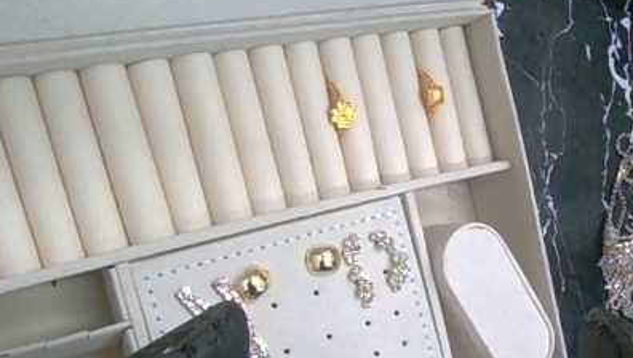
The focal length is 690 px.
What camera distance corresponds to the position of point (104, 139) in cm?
23.7

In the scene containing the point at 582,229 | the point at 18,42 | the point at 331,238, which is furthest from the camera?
the point at 582,229

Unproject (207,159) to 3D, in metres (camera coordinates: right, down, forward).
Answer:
(-0.036, -0.006, 0.248)

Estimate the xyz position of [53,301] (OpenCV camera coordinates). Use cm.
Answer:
(-8.0, 3.8, 22.5)

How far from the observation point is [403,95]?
0.278 metres

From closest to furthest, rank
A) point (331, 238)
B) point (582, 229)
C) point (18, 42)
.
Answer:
point (18, 42)
point (331, 238)
point (582, 229)

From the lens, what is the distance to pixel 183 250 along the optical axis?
0.235 meters

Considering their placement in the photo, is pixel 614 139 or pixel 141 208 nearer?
pixel 141 208

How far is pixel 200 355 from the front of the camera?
0.389 ft

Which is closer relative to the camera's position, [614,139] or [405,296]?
[405,296]

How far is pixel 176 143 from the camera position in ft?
0.802

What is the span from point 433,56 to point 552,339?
12.6cm

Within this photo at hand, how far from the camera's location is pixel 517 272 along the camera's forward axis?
0.269 meters

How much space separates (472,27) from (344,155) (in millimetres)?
78

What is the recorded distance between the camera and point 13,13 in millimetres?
220

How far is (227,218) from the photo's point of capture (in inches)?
9.74

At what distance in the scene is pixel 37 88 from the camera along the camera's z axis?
0.233m

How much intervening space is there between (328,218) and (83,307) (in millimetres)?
86

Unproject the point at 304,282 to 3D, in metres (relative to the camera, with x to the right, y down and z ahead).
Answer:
(-0.004, 0.037, 0.248)

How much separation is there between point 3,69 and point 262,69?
81 mm

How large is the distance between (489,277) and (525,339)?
31 mm

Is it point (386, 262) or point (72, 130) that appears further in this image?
point (386, 262)

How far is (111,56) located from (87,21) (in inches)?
0.50
